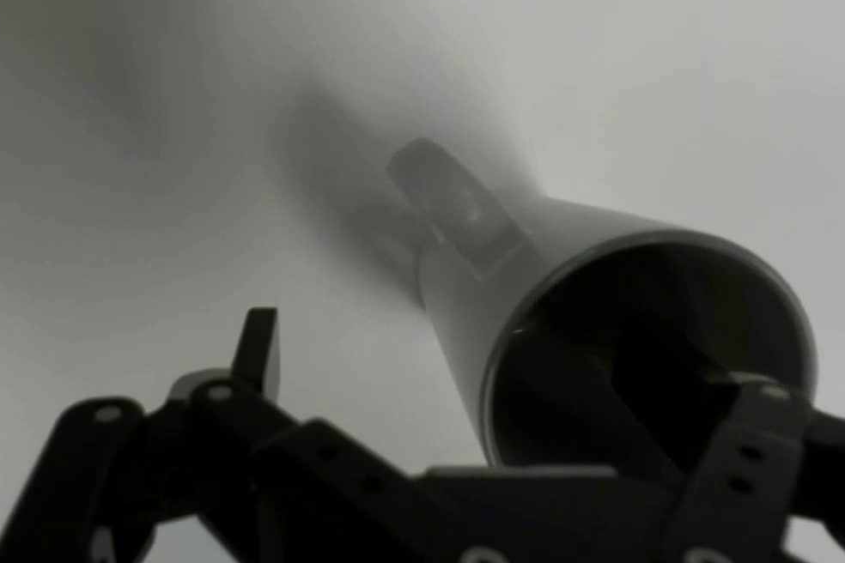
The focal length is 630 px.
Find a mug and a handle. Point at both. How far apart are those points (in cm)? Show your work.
Mug: pixel (541, 265), depth ≈ 15.8 cm
Handle: pixel (453, 201), depth ≈ 26.1 cm
Difference across the image ≈ 2.5 cm
Depth difference = 26.1 − 15.8 = 10.3 cm
Straight-line distance = √(difference across the image² + depth difference²) = √(2.5² + 10.3²) = 10.6 cm
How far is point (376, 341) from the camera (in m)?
0.278
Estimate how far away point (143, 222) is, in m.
0.258
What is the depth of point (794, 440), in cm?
9.8
